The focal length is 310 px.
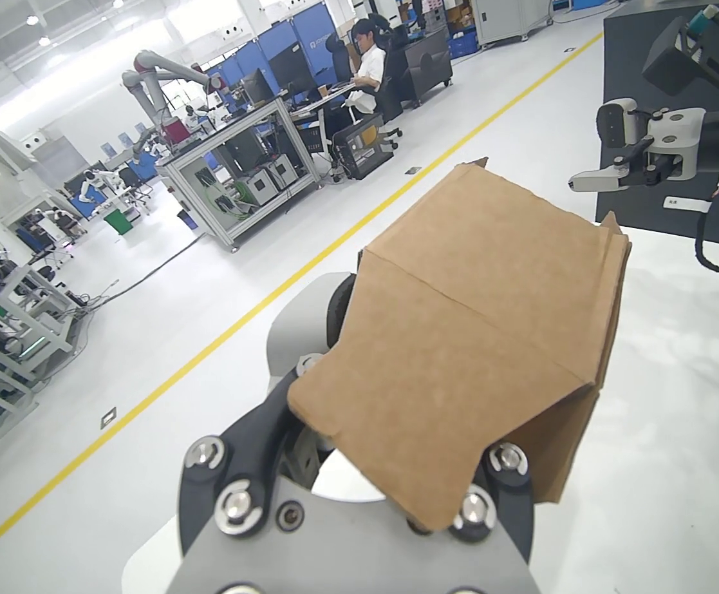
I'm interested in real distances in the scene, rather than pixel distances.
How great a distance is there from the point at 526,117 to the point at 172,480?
3.500 meters

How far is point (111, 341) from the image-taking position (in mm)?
2711

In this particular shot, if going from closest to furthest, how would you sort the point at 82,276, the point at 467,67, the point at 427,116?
the point at 427,116 → the point at 467,67 → the point at 82,276

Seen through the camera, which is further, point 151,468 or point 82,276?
point 82,276

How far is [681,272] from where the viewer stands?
42.7 centimetres

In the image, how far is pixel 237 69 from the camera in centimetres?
659.5

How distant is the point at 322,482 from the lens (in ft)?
1.405

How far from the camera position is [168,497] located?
1.328 meters

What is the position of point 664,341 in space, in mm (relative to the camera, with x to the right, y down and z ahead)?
(391, 56, 375)

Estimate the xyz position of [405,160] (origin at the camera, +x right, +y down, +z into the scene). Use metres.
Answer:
(0.432, -1.273, 2.870)

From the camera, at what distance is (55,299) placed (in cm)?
324.9

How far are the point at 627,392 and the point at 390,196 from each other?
7.554 ft

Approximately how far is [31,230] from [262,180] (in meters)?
7.364

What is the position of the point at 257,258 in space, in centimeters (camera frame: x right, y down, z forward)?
(-88.6, -33.8, 265.6)

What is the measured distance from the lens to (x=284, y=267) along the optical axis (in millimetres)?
2338

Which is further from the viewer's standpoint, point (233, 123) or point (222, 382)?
point (233, 123)

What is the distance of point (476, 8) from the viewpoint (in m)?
4.579

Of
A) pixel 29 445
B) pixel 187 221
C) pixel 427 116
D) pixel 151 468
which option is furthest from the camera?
pixel 187 221

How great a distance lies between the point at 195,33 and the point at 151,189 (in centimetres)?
357.7

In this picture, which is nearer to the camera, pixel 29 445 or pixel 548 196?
pixel 548 196

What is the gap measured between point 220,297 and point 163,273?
1.478 metres

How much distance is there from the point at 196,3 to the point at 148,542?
9235 mm

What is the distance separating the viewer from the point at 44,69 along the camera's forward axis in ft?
17.840
